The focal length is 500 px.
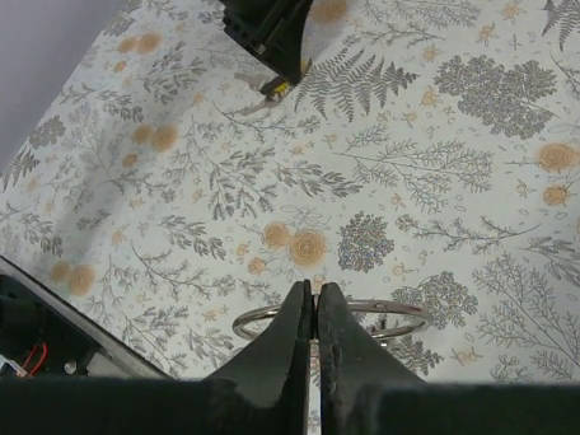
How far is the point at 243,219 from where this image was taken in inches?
21.78

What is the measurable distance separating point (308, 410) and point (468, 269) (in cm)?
39.4

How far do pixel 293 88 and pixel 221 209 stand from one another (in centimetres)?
16.8

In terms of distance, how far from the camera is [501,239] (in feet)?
1.428

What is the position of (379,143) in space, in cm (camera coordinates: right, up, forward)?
(9.5, 7.8, 52.3)

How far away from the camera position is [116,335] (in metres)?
0.561

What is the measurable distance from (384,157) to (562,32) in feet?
0.719

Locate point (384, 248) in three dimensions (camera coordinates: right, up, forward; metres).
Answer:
(0.091, -0.030, 0.476)

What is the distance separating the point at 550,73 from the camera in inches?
18.82

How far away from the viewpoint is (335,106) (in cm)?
56.5

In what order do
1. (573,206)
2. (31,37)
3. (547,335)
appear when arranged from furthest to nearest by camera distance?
(31,37)
(573,206)
(547,335)

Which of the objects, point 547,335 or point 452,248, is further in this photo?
point 452,248

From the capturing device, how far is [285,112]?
58.9 centimetres

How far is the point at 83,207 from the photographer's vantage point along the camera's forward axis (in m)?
0.659

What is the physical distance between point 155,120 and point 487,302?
47.2 cm

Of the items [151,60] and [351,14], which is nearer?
[351,14]

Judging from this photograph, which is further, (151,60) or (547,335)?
(151,60)

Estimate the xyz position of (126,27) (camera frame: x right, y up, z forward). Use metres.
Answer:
(-0.248, 0.289, 0.776)

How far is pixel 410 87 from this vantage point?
0.536 meters

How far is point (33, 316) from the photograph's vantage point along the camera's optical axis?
576 millimetres

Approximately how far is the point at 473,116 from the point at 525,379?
0.256 meters

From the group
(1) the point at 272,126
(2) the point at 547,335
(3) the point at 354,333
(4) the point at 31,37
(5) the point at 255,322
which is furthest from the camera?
(4) the point at 31,37

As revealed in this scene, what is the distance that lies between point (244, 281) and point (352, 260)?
0.118 meters
